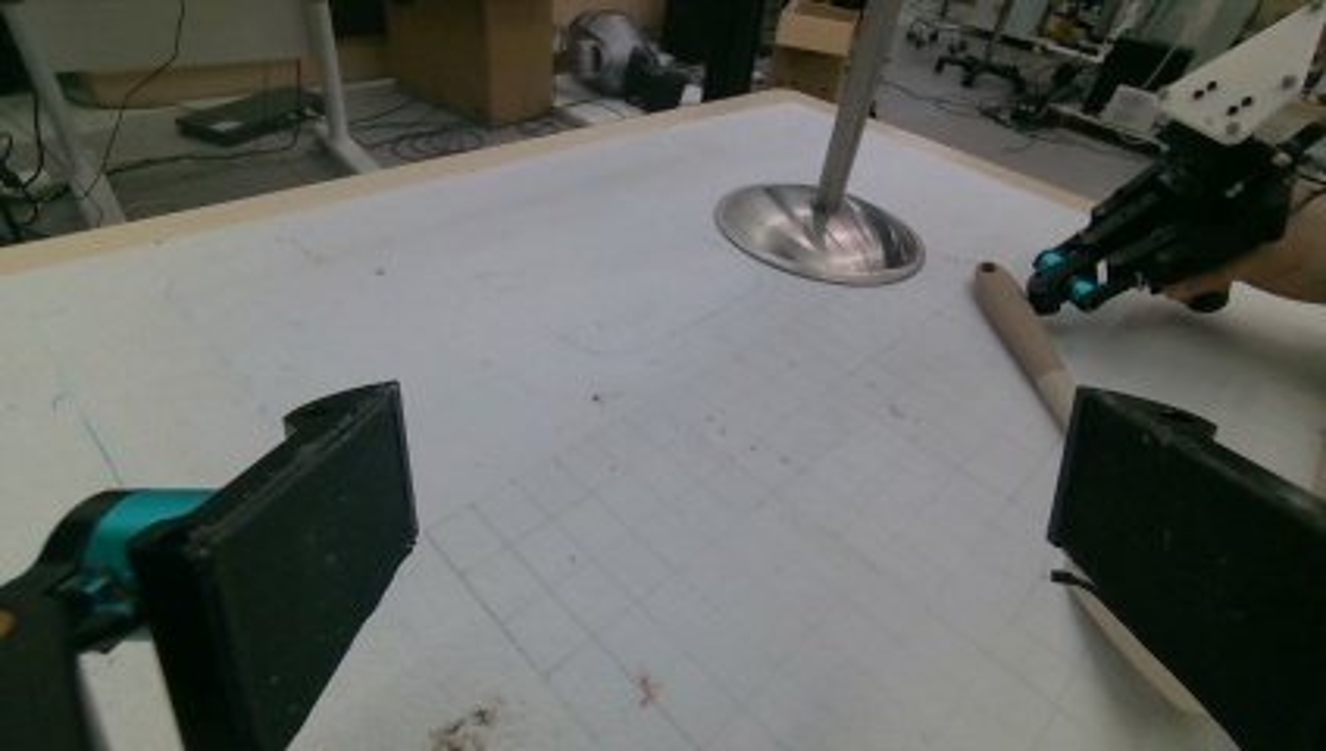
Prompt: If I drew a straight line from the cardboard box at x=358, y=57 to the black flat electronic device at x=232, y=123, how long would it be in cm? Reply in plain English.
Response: Going straight from the cardboard box at x=358, y=57 to the black flat electronic device at x=232, y=123 covers 63.4 cm.

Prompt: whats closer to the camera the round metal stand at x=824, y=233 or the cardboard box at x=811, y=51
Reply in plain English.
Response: Between the round metal stand at x=824, y=233 and the cardboard box at x=811, y=51, the lens is nearest to the round metal stand.

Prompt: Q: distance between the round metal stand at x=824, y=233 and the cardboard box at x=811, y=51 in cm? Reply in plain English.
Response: The 3D distance between the round metal stand at x=824, y=233 and the cardboard box at x=811, y=51 comes to 257.8 cm.

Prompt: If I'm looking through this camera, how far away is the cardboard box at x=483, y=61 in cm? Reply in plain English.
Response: From where the picture was taken, the cardboard box at x=483, y=61 is about 205.9 cm away.

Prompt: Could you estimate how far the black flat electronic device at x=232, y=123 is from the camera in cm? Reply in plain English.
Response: In this image, the depth of the black flat electronic device at x=232, y=123 is roughly 183.8 cm.

